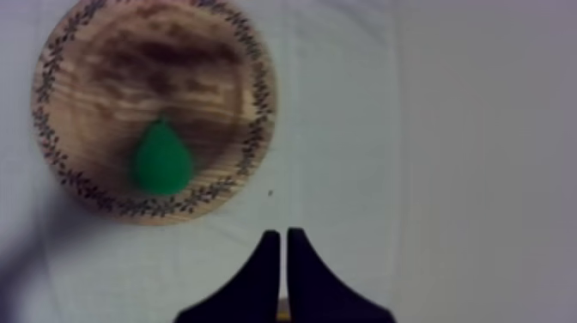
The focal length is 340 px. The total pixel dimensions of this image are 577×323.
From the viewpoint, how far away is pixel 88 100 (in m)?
0.32

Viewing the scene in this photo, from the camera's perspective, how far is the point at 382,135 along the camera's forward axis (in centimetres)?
51.7

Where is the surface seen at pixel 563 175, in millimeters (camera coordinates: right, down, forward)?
(354, 17, 342)

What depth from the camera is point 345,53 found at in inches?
18.58

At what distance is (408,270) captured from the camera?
0.55 meters

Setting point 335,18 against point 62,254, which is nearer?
point 62,254

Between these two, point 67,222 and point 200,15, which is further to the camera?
point 200,15

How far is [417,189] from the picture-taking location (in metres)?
0.53

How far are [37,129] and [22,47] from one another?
0.10 metres

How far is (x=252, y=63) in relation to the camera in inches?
15.79

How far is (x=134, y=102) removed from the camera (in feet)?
1.12

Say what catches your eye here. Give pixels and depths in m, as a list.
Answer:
- pear (160,158): 0.317 m
- board (207,61): 0.380 m

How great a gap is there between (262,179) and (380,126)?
21.1 centimetres

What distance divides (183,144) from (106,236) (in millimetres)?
148

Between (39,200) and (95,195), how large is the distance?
0.243 ft

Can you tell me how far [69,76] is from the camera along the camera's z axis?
11.80 inches

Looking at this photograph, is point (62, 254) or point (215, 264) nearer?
point (62, 254)

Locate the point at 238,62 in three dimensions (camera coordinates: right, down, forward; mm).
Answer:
(-74, -124, 395)
